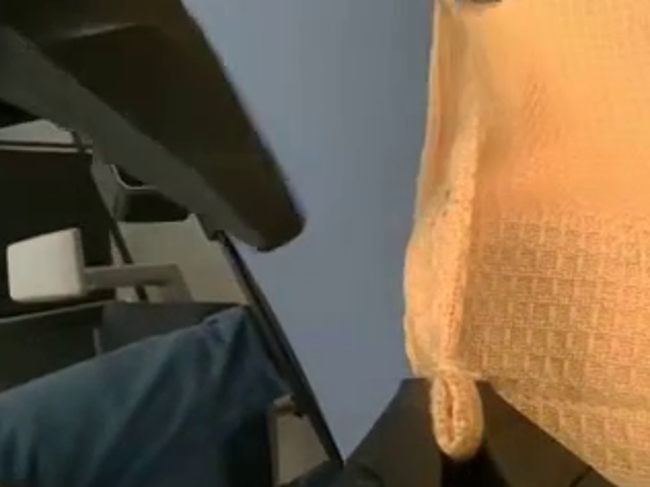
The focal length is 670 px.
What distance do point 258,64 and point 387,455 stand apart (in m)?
0.297

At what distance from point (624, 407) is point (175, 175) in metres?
0.099

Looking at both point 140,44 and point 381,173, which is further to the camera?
point 381,173

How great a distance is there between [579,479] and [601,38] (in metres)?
0.128

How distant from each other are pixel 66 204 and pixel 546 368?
2291mm

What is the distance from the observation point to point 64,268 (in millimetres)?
1080

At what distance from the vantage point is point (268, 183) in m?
0.139

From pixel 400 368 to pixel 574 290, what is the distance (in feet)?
0.512

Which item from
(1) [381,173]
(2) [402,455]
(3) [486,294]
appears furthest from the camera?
(1) [381,173]

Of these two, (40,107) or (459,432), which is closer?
(459,432)

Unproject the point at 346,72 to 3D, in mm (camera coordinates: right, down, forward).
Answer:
(10, -74, 296)

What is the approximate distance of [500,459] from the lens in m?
0.074

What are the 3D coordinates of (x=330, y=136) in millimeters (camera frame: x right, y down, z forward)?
(3, -48, 308)

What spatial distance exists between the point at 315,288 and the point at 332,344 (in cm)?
2.8

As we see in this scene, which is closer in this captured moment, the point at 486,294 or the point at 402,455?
the point at 402,455

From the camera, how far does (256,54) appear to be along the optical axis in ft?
1.139

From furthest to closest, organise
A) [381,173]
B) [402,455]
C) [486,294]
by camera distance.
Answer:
[381,173] > [486,294] > [402,455]

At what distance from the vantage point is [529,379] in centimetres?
12.5

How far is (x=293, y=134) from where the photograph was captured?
328 mm

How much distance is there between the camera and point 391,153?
0.912ft

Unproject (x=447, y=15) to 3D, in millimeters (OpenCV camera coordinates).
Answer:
(30, -54, 160)

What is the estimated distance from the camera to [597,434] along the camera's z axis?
12.3 cm

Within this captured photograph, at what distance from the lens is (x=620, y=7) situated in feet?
0.528
